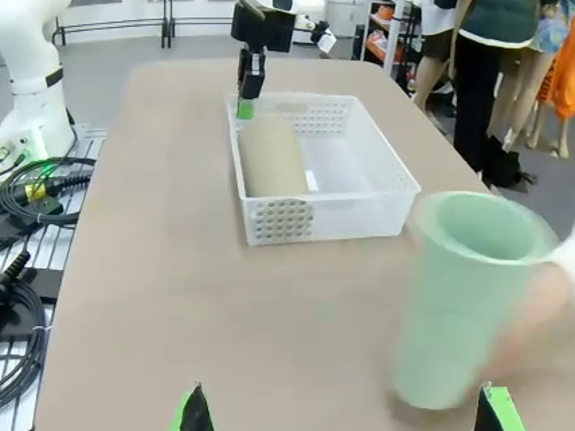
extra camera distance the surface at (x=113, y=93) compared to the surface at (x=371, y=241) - 238 centimeters.
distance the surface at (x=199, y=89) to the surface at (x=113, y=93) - 230 centimeters.
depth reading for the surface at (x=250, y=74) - 65 centimeters.
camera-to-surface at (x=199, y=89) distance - 94 centimeters.
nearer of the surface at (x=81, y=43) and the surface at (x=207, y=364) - The surface at (x=207, y=364).
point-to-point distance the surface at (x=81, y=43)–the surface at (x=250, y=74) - 389 centimeters.
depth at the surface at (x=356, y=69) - 110 centimeters.
